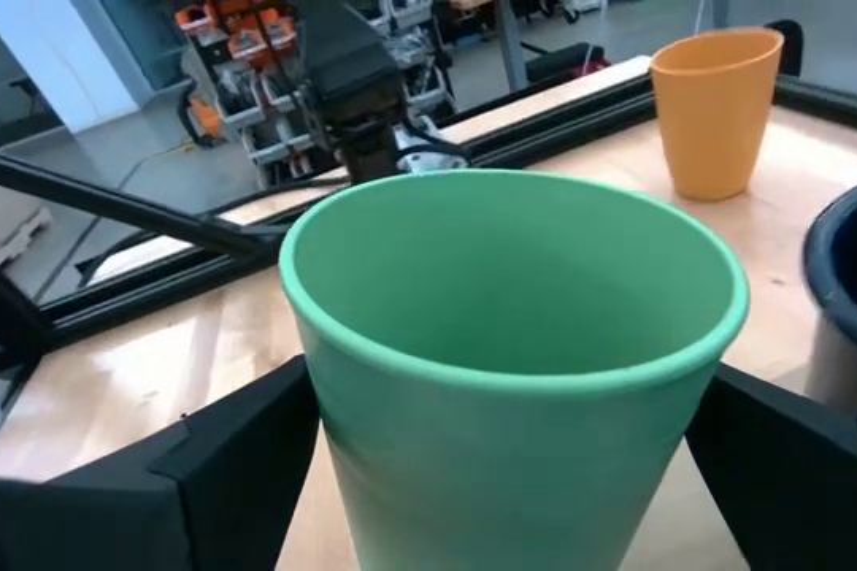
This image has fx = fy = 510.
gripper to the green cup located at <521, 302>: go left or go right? Right
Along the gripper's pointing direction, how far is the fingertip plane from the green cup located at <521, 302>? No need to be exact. 4 cm
